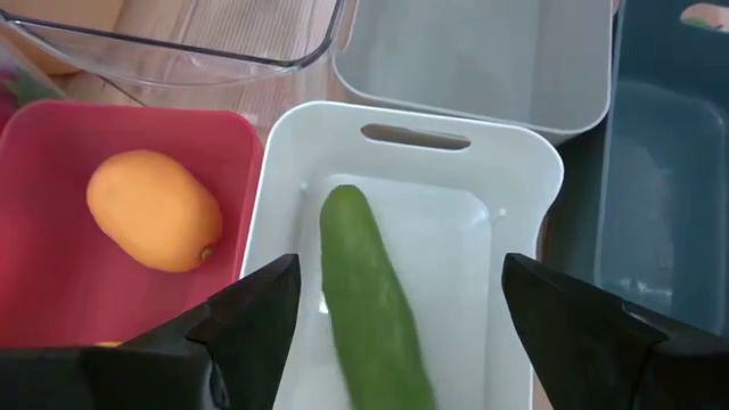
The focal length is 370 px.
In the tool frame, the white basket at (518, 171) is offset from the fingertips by seven centimetres right, one centimetre up and nine centimetres forward.
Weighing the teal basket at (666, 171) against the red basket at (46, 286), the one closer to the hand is the red basket.
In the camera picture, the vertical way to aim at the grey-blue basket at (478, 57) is up.
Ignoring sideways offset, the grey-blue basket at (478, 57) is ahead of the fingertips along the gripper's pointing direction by twenty centimetres.
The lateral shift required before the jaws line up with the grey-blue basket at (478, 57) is seven centimetres right.
